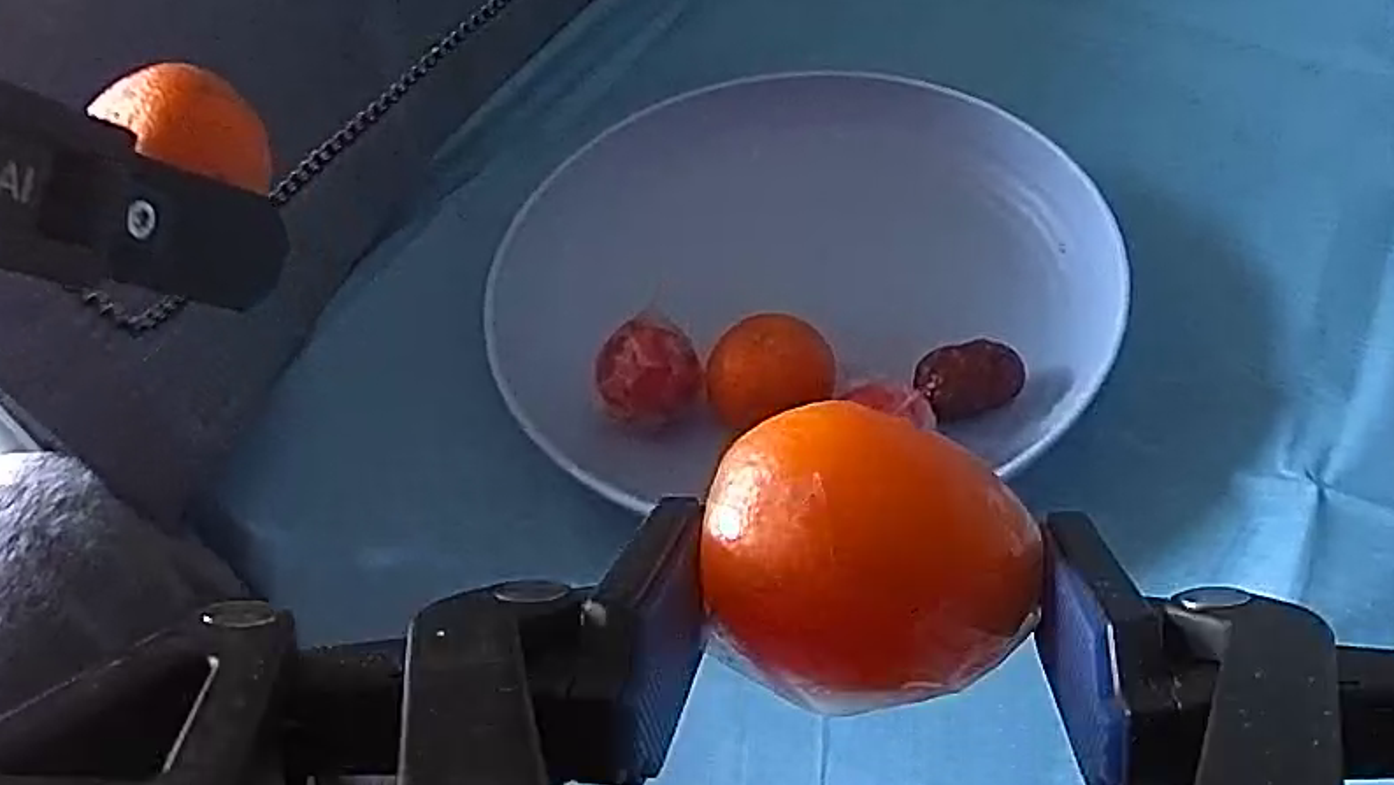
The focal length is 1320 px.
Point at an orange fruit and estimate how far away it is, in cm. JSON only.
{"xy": [871, 561], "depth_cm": 12.3}
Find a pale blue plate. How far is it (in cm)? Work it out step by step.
Pixel: (891, 213)
Edges: (482, 314), (1126, 253)
Size in the image = √((1126 − 482)² + (314 − 253)²) = 647 px
Actual size ≈ 19.9 cm
Distance from the camera = focal length × actual size ÷ size in the image = 1320 × 19.9 ÷ 647 = 40.6 cm
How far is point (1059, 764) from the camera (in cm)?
30.4
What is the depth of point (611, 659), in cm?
9.8
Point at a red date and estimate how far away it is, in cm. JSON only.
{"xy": [970, 380], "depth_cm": 37.7}
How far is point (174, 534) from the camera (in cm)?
33.5
